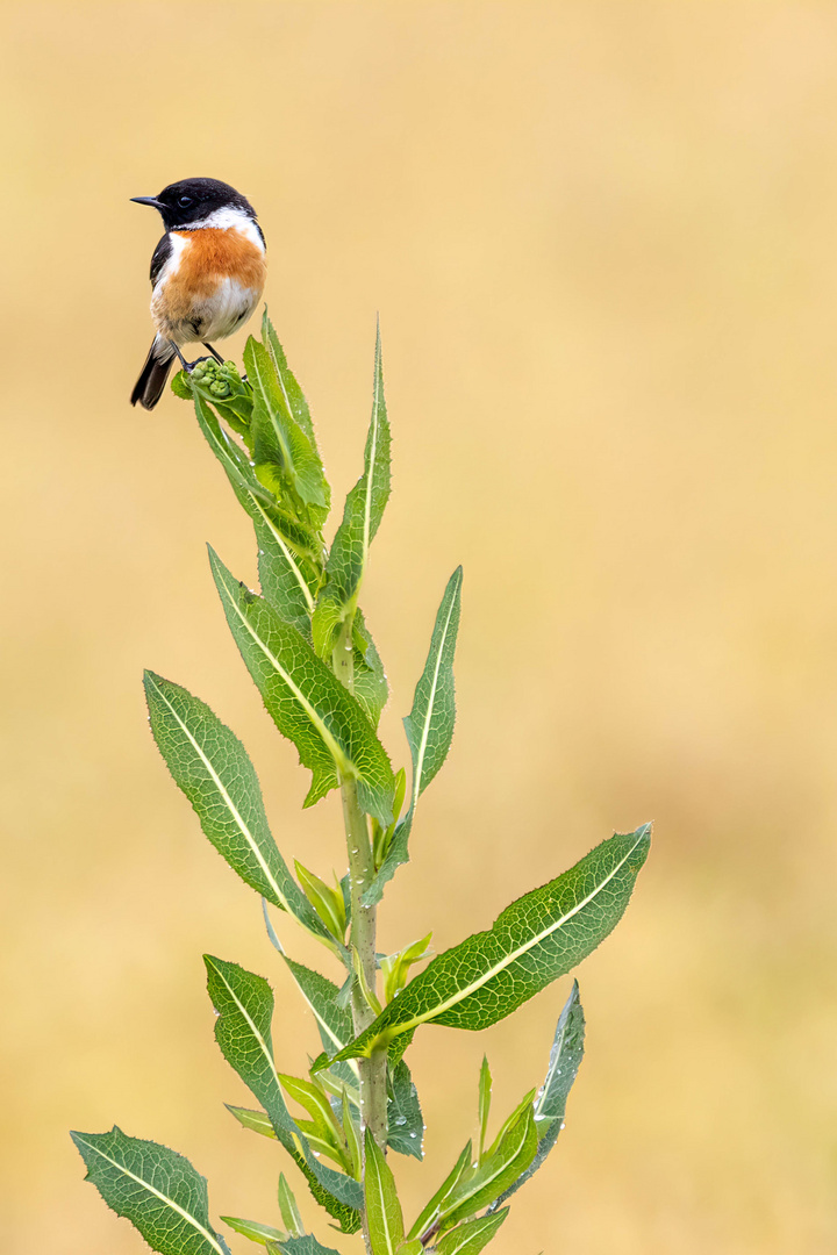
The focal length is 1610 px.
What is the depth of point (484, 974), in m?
0.65
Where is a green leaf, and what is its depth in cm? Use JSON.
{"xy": [353, 528], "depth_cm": 67.3}
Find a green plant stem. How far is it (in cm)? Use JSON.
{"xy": [363, 924], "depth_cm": 67.0}
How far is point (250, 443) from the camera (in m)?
0.69
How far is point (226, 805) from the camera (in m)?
0.69
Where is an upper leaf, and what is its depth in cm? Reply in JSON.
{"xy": [428, 724], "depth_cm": 70.3}
